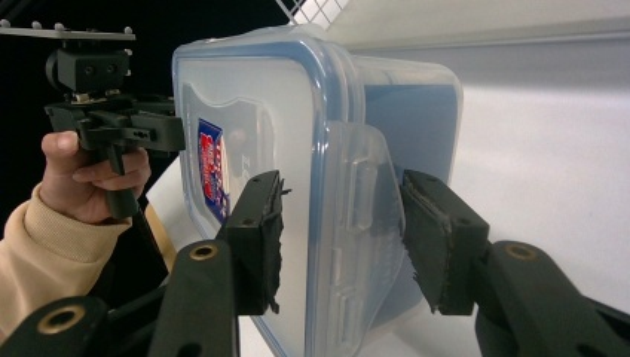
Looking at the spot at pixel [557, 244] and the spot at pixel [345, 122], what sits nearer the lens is the spot at pixel [345, 122].
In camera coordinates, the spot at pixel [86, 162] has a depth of 26.2 centimetres.
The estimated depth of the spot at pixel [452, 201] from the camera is 7.9 centimetres.
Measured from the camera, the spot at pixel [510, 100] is 21.5 centimetres away.
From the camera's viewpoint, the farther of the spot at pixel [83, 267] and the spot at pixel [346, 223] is the spot at pixel [83, 267].
